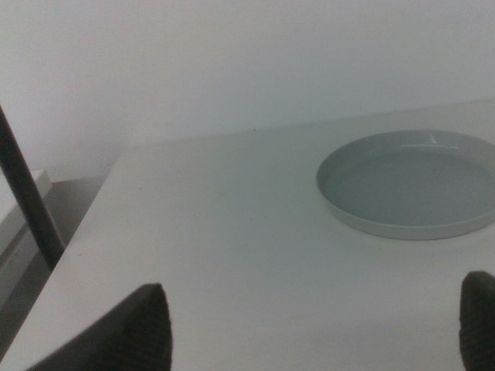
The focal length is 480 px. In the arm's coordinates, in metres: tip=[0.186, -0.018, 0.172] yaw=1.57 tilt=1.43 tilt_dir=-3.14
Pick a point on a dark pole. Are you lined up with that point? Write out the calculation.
Dark pole: at (14, 158)
Going straight down, the gripper lands: below the picture
Gap right in the picture ≈ -0.244 m
Gap up in the picture ≈ 0.270 m
Picture right, in the arm's axes = (cos(yaw), sin(yaw)) = (cos(1.57), sin(1.57)) = (0.001, 1.000)
Picture up, in the arm's axes = (-sin(yaw), cos(yaw)) = (-1.000, 0.001)
Move = gap right × picture right + gap up × picture up = -0.244 × (0.001, 1.000) + 0.270 × (-1.000, 0.001) = (-0.270, -0.244) m
Goal = tip + move = (0.186, -0.018) + (-0.270, -0.244) = (-0.084, -0.262) m
Distance to move = √((-0.270)² + (-0.244)²) = 0.364 m
Lined up (within 0.02 m)? 0.364 ≥ 0.02, so no
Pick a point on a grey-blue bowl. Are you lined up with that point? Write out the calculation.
Grey-blue bowl: at (418, 183)
Going straight down, the gripper lands: below the picture
Gap right in the picture ≈ 0.103 m
Gap up in the picture ≈ 0.329 m
Picture right, in the arm's axes = (cos(yaw), sin(yaw)) = (cos(1.57), sin(1.57)) = (0.001, 1.000)
Picture up, in the arm's axes = (-sin(yaw), cos(yaw)) = (-1.000, 0.001)
Move = gap right × picture right + gap up × picture up = 0.103 × (0.001, 1.000) + 0.329 × (-1.000, 0.001) = (-0.329, 0.103) m
Goal = tip + move = (0.186, -0.018) + (-0.329, 0.103) = (-0.143, 0.085) m
Distance to move = √((-0.329)² + 0.103²) = 0.345 m
Lined up (within 0.02 m)? 0.345 ≥ 0.02, so no
